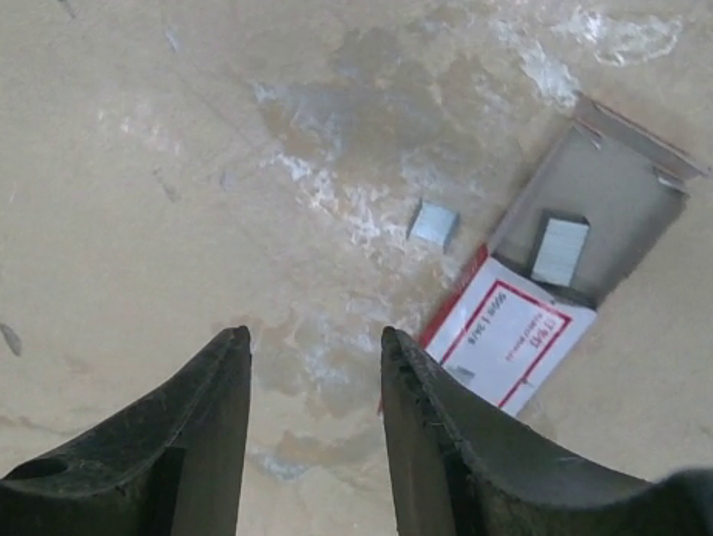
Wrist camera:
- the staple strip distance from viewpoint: 7.7 inches
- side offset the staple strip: right 2.9 inches
